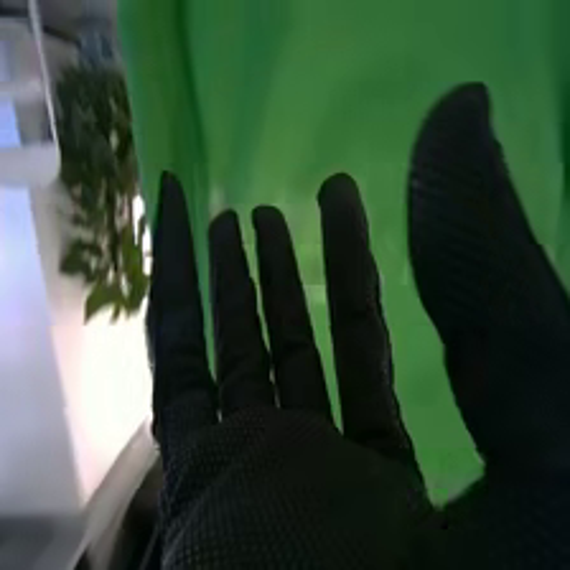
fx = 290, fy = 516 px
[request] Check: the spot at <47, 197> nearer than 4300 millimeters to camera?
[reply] yes
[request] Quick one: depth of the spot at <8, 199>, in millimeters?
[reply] I'd say 2210 millimeters.
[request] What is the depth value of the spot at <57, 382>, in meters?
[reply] Estimated at 2.42 meters.
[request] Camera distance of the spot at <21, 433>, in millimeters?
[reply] Roughly 2496 millimeters.
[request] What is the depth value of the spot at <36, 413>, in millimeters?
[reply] That's 2459 millimeters.
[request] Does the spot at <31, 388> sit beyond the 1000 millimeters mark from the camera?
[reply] yes
